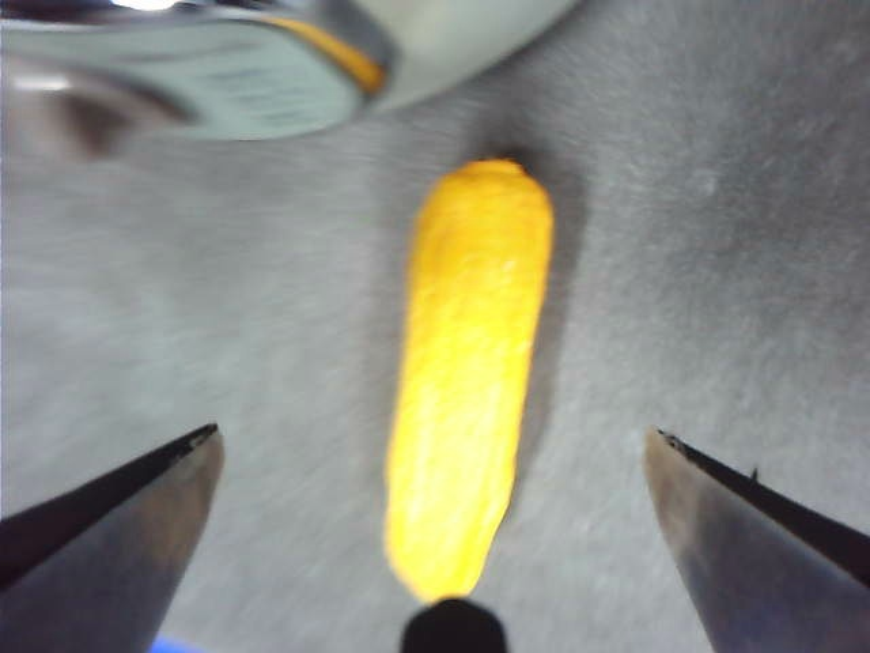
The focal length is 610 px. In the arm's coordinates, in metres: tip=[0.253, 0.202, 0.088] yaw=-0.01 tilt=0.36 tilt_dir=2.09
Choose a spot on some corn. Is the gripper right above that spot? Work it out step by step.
Corn: pixel (468, 381)
Going straight down, the gripper lands at: (471, 406)
Offset right in the picture ~ -0.001 m
Offset up in the picture ~ 0.008 m
Picture right, in the arm's axes = (cos(yaw), sin(yaw)) = (cos(-0.01), sin(-0.01)) = (1.000, -0.010)
Picture up, in the arm's axes = (-sin(yaw), cos(yaw)) = (0.010, 1.000)
Move = offset right * picture right + offset up * picture up = -0.001 * (1.000, -0.010) + 0.008 * (0.010, 1.000) = (-0.001, 0.008) m
New position = tip + move = (0.253, 0.202) + (-0.001, 0.008) = (0.252, 0.210) m
Distance to move = sqrt((-0.001)**2 + 0.008**2) = 0.008 m
Lined up (within 0.02 m)? 0.008 < 0.02, so yes
